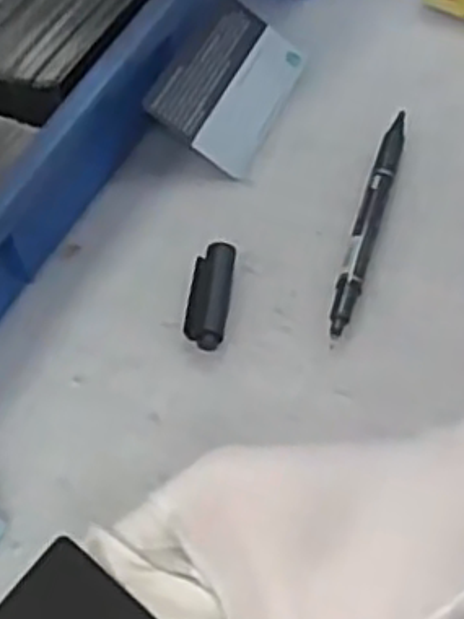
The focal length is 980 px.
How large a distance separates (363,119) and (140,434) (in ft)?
0.585

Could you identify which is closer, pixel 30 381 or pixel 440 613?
pixel 440 613

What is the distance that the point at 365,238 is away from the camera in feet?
1.275

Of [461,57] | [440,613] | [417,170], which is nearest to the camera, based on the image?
[440,613]

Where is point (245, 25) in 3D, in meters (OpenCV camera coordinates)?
(0.006, -0.133, 0.455)

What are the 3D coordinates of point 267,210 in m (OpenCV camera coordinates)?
(0.015, -0.042, 0.414)

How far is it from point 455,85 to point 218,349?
0.559 ft

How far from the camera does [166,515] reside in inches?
9.67

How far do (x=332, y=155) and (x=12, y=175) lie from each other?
146 millimetres

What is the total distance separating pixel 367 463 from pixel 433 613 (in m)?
0.038

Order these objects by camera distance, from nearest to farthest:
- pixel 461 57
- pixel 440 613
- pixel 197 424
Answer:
pixel 440 613
pixel 197 424
pixel 461 57

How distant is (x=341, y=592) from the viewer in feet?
0.749

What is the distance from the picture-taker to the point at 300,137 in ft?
1.439

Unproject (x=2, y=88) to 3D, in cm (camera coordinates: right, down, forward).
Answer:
(-9.5, -9.2, 40.2)

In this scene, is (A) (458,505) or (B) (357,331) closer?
(A) (458,505)

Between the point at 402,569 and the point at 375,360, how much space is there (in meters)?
0.144

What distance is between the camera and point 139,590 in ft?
0.785

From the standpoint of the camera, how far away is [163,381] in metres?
0.370

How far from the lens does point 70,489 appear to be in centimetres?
35.1

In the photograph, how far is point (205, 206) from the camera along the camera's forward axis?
0.416 metres

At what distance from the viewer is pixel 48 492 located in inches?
13.77

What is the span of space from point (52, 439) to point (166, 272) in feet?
0.275
